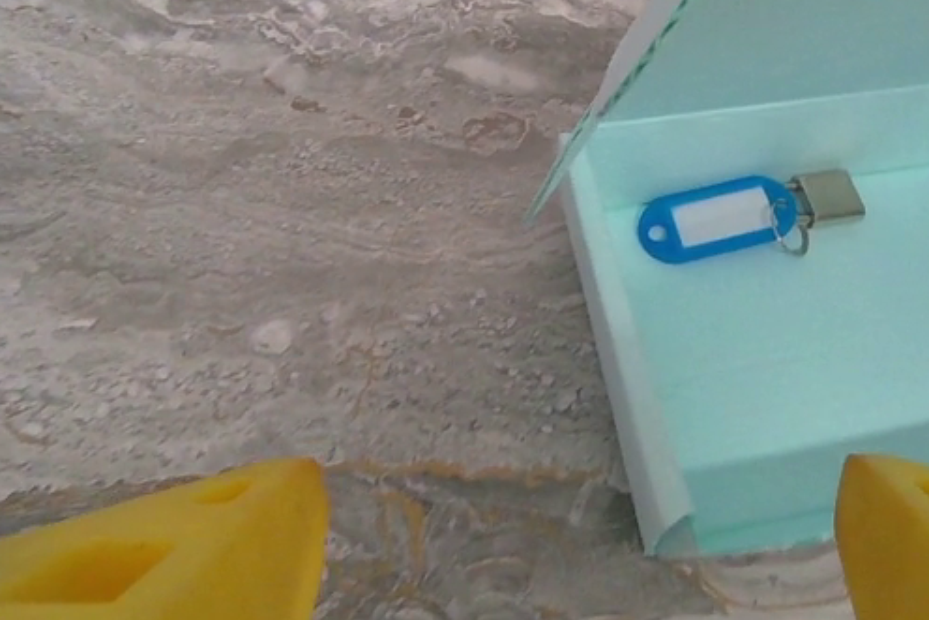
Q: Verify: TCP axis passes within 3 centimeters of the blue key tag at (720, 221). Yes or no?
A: No.
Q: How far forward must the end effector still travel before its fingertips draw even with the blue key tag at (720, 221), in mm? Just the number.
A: 135
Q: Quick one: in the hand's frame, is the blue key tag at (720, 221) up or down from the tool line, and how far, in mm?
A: down 25
